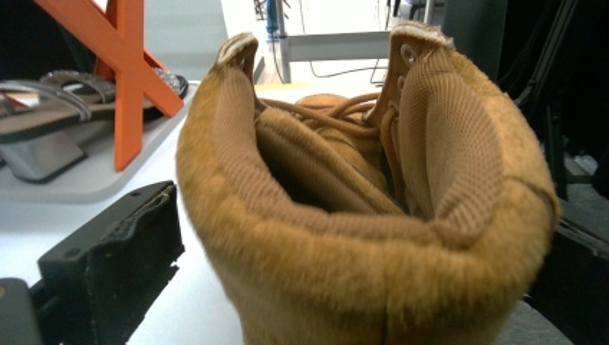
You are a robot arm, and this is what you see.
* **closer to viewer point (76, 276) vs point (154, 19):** point (76, 276)
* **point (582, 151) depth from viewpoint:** 118.3 cm
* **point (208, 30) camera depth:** 159.8 cm
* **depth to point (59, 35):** 127.0 cm
